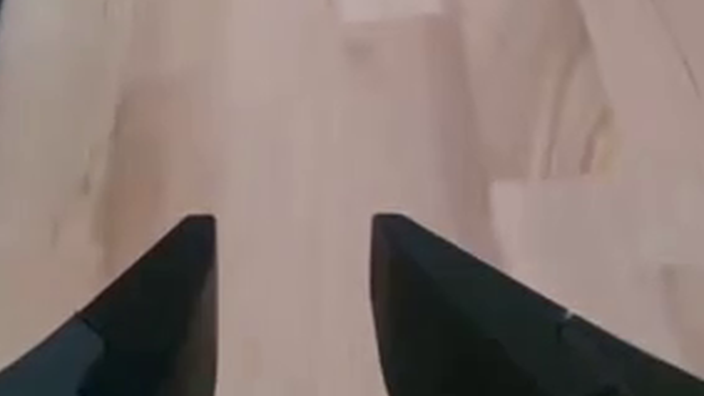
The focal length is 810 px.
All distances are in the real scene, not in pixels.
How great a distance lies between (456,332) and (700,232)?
22.7cm

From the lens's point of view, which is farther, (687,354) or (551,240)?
(551,240)

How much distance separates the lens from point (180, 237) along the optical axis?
0.095 metres

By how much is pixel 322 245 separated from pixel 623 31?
14.4 cm

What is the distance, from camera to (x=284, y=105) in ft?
1.049

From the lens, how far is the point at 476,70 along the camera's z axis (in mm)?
320

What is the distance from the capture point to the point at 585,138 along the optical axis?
0.302 m

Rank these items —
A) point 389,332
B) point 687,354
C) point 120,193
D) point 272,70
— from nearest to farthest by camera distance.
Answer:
point 389,332 → point 687,354 → point 120,193 → point 272,70

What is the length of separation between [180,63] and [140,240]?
0.083m

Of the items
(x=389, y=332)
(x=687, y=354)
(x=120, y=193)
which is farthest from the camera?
(x=120, y=193)

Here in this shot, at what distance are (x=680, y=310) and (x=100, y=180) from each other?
0.207 meters

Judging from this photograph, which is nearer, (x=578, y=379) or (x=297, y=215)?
(x=578, y=379)

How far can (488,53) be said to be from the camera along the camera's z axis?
323 millimetres

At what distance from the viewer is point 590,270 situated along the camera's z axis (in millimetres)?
279

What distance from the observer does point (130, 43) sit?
1.122 ft

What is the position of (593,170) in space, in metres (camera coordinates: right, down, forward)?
(0.082, -0.010, 0.296)

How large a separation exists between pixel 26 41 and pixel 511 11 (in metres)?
0.213

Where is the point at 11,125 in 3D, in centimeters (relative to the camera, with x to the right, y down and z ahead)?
(-14.6, -3.0, 32.6)

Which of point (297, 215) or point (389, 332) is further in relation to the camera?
point (297, 215)

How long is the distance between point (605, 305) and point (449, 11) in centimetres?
13.2

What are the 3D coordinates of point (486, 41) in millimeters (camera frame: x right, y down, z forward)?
(52, -63, 326)

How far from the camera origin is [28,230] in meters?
0.301

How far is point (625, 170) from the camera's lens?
0.967ft
